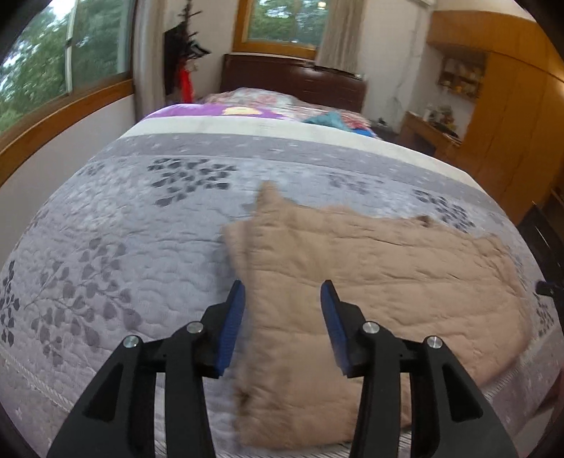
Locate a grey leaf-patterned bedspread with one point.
x=120, y=231
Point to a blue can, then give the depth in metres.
Can't see any blue can
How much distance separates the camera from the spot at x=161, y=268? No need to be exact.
About 0.23 m
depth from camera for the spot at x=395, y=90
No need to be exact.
About 2.41 m
